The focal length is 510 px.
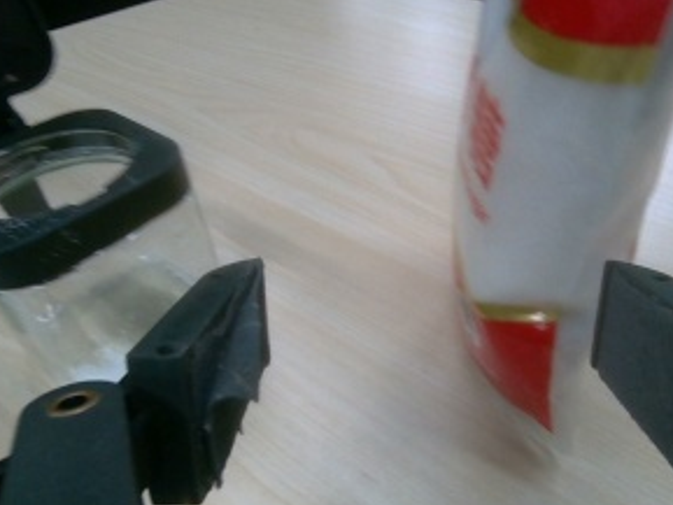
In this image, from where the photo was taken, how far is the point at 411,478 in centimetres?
17.0

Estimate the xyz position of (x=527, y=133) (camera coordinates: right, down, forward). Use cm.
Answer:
(4.3, -2.7, 11.1)

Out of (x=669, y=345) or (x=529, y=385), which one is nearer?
(x=669, y=345)

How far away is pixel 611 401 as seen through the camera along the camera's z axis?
180 mm

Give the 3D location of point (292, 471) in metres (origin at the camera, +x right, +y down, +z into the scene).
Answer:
(-0.015, 0.077, 0.178)

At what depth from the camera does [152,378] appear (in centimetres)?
7.1

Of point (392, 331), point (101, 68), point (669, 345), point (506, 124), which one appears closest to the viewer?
point (669, 345)

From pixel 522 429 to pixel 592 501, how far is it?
3.1cm

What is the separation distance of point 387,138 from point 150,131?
188 mm

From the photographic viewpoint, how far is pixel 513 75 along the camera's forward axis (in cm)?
10.8

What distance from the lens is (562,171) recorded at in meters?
0.109

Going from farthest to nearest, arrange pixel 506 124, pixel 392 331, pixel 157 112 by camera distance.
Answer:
pixel 157 112, pixel 392 331, pixel 506 124

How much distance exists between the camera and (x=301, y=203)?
11.77 inches

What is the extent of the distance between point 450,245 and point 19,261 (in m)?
0.181

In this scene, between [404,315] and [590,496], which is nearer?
[590,496]

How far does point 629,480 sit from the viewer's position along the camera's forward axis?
0.159 metres

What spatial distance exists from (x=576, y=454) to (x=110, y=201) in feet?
0.576

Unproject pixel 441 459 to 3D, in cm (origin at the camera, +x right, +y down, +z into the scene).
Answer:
(3.7, 7.2, 17.3)

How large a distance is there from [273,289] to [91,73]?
33.9 centimetres

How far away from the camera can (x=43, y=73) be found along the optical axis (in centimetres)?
21.0

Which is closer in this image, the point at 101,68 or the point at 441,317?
the point at 441,317

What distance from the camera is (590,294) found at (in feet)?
0.419

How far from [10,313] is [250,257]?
117mm
